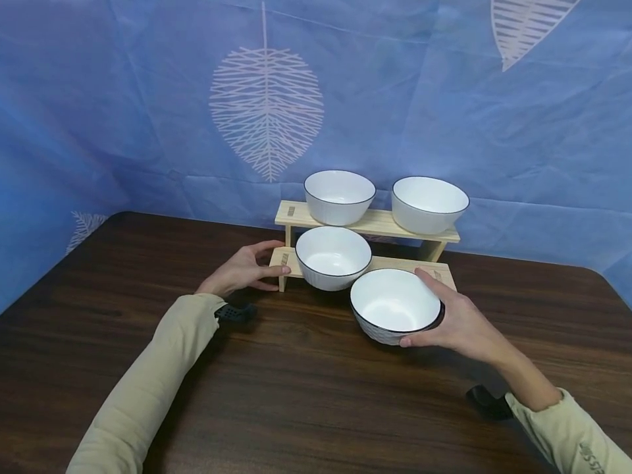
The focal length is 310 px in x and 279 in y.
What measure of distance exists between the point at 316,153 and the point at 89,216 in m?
0.451

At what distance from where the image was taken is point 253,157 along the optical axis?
20.11 inches

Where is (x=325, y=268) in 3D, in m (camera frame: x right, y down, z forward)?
(0.014, 0.054, 0.488)

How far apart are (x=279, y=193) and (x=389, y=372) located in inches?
14.39

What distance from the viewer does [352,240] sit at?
19.02 inches

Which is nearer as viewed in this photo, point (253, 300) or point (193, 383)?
point (193, 383)

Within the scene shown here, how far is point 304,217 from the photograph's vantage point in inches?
20.69

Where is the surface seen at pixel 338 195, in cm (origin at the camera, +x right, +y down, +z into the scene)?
(3.8, -7.8, 53.6)

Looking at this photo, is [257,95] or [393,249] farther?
[393,249]

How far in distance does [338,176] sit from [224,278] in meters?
0.317

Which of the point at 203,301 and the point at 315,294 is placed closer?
the point at 203,301

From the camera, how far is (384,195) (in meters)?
0.564

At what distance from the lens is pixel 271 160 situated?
522mm

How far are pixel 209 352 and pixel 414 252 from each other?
411mm

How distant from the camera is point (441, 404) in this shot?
398 millimetres

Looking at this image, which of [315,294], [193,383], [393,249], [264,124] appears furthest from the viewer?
[393,249]

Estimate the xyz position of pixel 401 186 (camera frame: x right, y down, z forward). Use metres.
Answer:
(0.135, -0.088, 0.498)

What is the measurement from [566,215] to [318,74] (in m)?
0.481

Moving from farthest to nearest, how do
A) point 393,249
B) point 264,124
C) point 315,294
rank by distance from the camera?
point 393,249, point 315,294, point 264,124

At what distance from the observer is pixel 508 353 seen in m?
0.348

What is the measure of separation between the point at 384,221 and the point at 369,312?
167 mm

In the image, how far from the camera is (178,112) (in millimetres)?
451

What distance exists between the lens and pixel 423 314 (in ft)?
1.434
